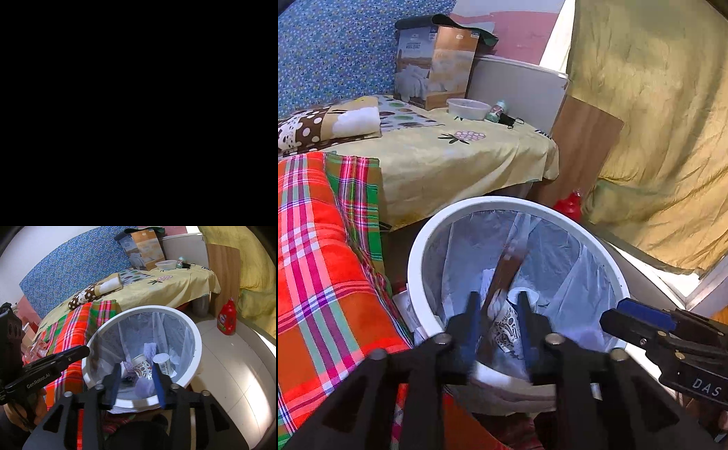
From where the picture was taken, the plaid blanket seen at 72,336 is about 7.9 inches away.
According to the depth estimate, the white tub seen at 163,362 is 7.4 inches from the camera.
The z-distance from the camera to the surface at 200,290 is 15.8 inches.
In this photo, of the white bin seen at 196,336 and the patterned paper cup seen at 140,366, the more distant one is the patterned paper cup.
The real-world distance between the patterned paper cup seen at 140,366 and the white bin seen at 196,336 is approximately 4.2 inches.
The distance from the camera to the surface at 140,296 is 15.3 inches.
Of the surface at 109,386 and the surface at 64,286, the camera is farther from the surface at 64,286.
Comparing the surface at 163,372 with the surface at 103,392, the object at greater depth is the surface at 163,372.
